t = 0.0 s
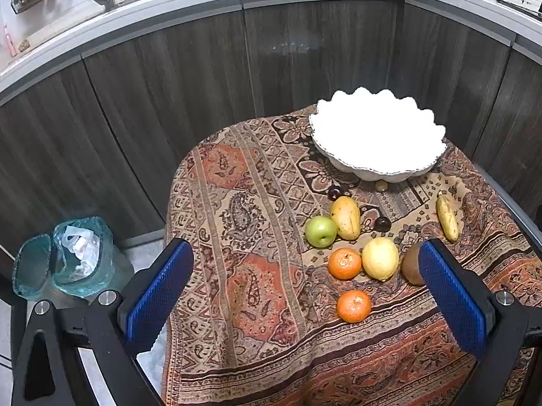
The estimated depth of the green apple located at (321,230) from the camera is 39.4 centimetres.
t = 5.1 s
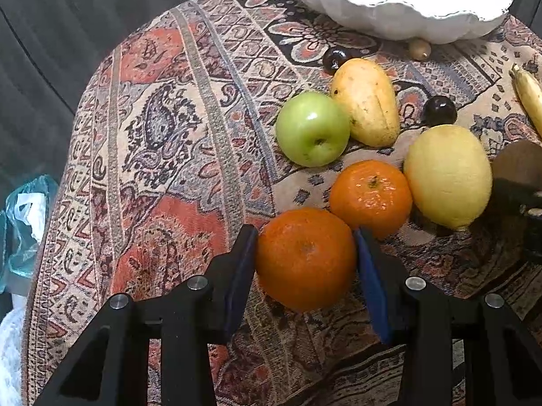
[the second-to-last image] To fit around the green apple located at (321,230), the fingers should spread 5.1 centimetres.
